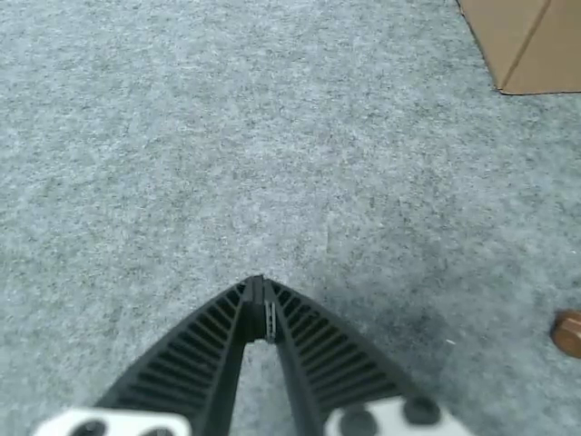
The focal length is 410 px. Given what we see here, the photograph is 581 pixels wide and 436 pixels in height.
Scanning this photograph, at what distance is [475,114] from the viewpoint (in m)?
0.24

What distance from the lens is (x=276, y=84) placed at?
263 millimetres

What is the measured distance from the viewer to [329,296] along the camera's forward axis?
18.9 centimetres

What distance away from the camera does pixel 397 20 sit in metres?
0.29

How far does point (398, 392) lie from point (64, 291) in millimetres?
170

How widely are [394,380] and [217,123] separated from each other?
7.78 inches

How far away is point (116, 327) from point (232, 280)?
0.06 meters

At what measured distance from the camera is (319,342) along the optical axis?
97 mm

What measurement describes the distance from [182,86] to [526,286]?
0.734 feet

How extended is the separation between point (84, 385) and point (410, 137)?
0.672ft

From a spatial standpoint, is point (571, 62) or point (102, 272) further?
point (571, 62)

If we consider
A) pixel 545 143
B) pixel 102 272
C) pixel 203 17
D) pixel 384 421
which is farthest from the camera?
pixel 203 17

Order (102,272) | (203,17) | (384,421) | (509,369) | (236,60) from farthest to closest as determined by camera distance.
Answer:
(203,17) → (236,60) → (102,272) → (509,369) → (384,421)

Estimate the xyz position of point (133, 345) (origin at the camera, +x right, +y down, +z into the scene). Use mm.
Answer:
(-68, 56, 180)

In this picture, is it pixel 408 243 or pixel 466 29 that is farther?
pixel 466 29

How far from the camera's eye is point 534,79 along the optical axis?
24.8 centimetres

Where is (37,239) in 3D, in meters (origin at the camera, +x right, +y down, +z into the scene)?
(-0.127, 0.011, 0.208)

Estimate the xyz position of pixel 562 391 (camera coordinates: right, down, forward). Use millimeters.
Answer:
(112, 71, 167)

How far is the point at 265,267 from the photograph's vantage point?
0.20 m

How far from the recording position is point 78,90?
0.867 feet

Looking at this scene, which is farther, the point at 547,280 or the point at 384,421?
the point at 547,280

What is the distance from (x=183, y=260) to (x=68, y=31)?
0.21 meters

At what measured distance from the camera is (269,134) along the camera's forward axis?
240 mm
